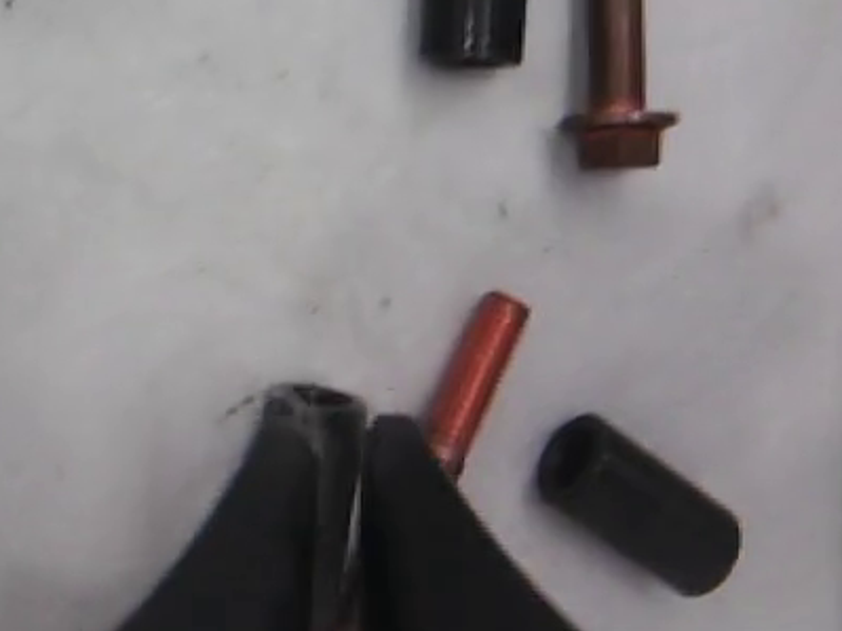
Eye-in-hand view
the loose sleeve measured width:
19 millimetres
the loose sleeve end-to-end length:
40 millimetres
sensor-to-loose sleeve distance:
193 millimetres
